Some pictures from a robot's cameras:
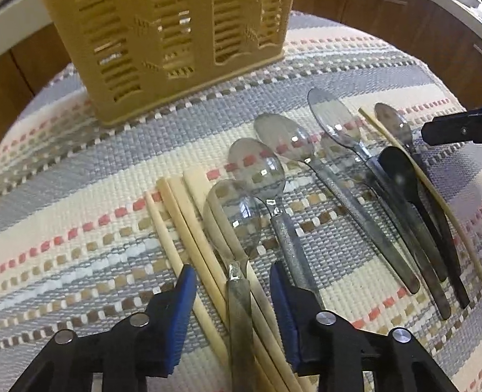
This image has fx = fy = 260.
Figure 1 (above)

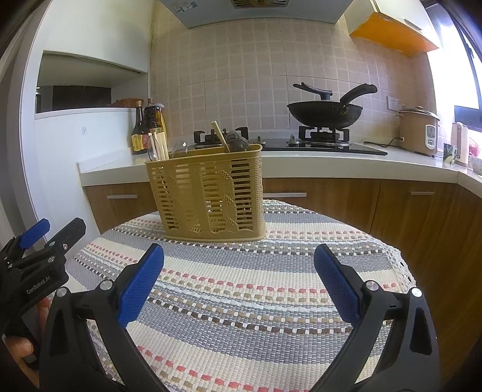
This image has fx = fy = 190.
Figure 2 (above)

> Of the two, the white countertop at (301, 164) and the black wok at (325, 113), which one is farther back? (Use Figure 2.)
the black wok
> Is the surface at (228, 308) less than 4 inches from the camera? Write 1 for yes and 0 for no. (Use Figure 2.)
0
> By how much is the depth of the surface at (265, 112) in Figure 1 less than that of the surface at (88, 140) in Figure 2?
13.6 inches
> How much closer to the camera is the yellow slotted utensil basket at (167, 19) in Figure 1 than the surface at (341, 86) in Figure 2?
25.9 inches
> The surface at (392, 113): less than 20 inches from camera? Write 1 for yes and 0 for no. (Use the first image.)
1
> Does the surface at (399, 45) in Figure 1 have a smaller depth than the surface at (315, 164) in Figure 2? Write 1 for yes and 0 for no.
0
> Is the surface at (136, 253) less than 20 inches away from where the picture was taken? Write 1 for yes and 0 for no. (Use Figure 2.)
1
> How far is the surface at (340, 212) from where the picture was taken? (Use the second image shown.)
approx. 17.9 inches
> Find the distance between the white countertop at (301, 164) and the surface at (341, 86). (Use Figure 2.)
approx. 31.1 inches
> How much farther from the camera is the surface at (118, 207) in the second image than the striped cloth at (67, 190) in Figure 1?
15.0 inches
